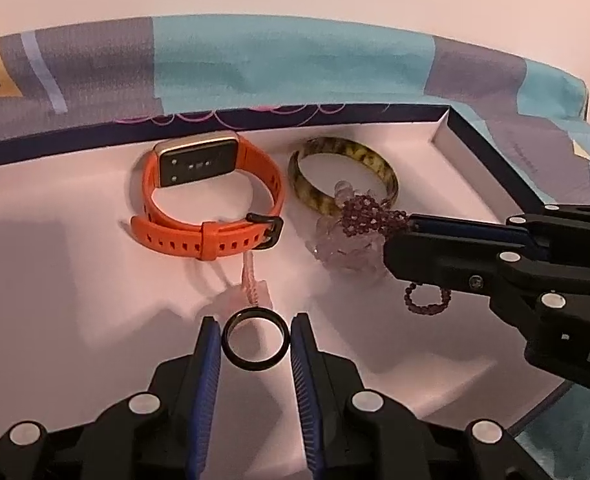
- Let me check the distance from pixel (x=146, y=419) to pixel (x=283, y=464). Measure in metres. Round it. Leave out the unit.
= 0.07
- Let me check the distance from pixel (x=53, y=272) to pixel (x=18, y=264). Measure in metres. Round it. Leave out the unit.
= 0.02
- Let me check the distance from pixel (x=66, y=257) to pixel (x=428, y=413). Measure in metres. Round it. Leave out the unit.
= 0.16
- is pixel (x=277, y=423) further away than 0.07 m from cam
= Yes.
- At what distance from the camera does pixel (x=53, y=272) appear (metres)? Round it. Leave out the unit.
= 0.14
- 0.25 m — is pixel (x=428, y=413) closer than that to the camera?
= Yes.
- I want to know how far pixel (x=146, y=419) is from the camera. Measure in metres. Round it. Leave out the unit.
= 0.07
- Say whether pixel (x=18, y=264) is located less than 0.089 m from the camera that shot this.
= No.
